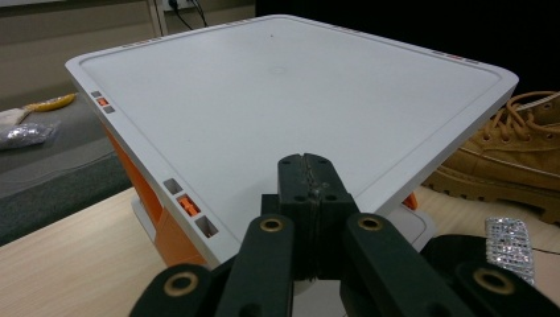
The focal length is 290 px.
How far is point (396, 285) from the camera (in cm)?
5.1
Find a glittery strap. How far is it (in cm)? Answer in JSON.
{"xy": [510, 241], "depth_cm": 24.8}
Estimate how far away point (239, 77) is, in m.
0.21
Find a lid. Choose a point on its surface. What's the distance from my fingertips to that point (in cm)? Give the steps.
Where the fingertips would meet: at (304, 177), depth: about 11.4 cm
Lid: at (278, 99), depth: about 17.9 cm
Forward = object depth - fingertip depth = 17.9 - 11.4 = 6.5 cm
Right of the fingertips: about -1.1 cm
Down from the fingertips: about -4.4 cm
Distance = sqrt(forward^2 + right^2 + down^2) = sqrt(6.5^2 + (-1.1)^2 + (-4.4)^2) = 7.9 cm
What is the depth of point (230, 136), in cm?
14.7
